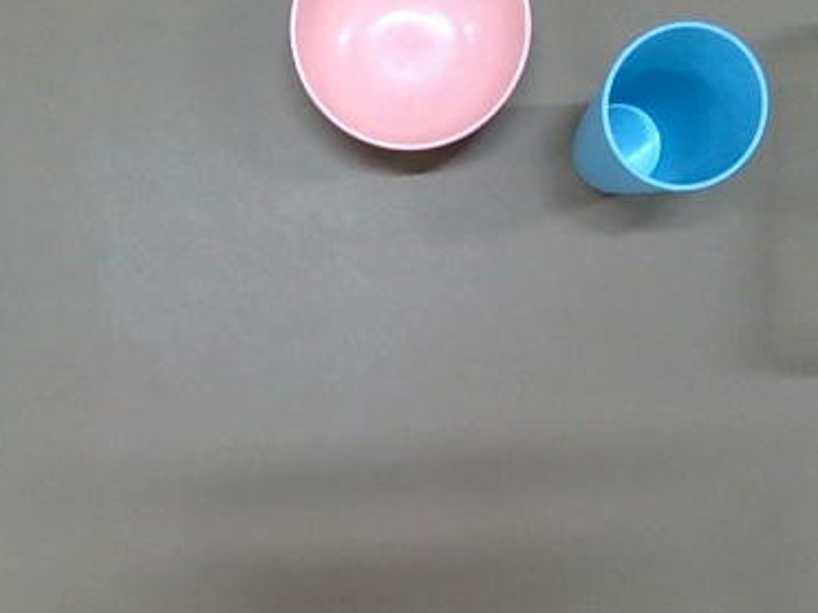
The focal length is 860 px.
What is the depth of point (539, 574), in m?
0.560
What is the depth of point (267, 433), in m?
0.556
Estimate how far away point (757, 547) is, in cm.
55.4
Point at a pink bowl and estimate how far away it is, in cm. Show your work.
Pixel: (409, 16)
Endpoints: (292, 26), (530, 26)
Size in pixels = 530 − 292 = 238 px
Physical size ≈ 13.6 cm
Depth = focal length × physical size / size in pixels = 860 × 13.6 / 238 = 49.1 cm
